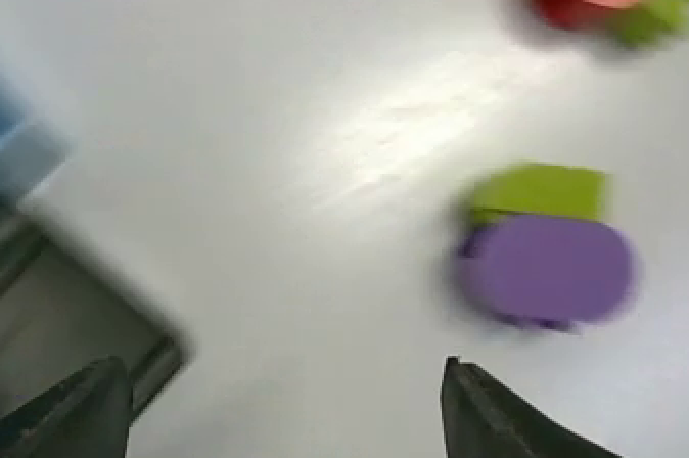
In the image, the sideways direction toward the lime green lego at (544, 189) for the gripper is right.
From the jaws, the purple block at (548, 270) is off to the right as seen in the photo.
Sliding the purple block at (548, 270) over to the lime green lego at (544, 189) would move it in the image in this vertical direction: up.
